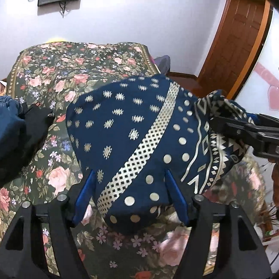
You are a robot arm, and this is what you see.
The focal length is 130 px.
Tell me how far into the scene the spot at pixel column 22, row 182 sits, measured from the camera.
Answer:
0.191 meters, roughly.
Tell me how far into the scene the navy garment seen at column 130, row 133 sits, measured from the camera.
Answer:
0.130 meters, roughly.
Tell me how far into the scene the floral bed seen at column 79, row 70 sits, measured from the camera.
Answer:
0.350 meters, roughly.
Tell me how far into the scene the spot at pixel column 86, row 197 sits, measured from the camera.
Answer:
0.082 meters, roughly.
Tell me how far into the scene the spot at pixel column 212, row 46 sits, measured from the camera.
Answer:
1.442 meters, roughly.
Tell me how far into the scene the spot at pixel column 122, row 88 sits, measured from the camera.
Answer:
0.164 meters, roughly.
